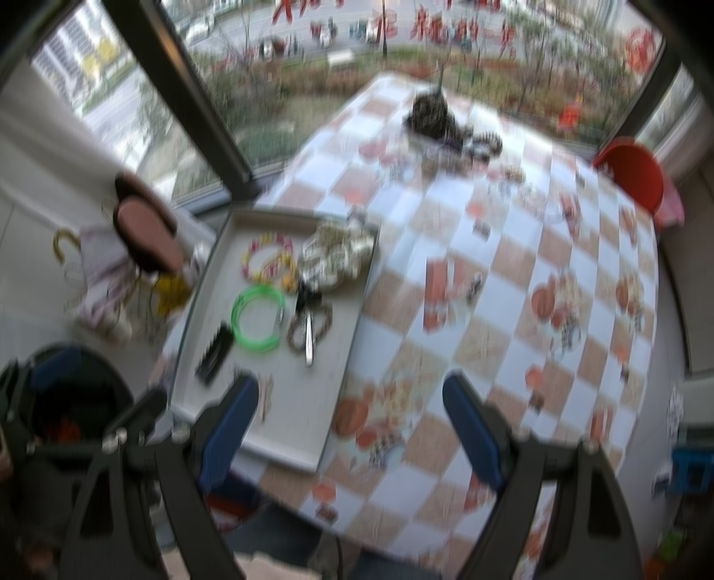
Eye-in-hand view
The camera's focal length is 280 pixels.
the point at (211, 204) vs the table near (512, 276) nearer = The table near (512, 276)
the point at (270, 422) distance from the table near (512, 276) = 369mm
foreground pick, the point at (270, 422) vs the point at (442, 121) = The point at (270, 422)
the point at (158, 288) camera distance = 723mm
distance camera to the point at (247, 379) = 109mm
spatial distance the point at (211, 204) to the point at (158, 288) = 362mm
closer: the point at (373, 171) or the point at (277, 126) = The point at (373, 171)
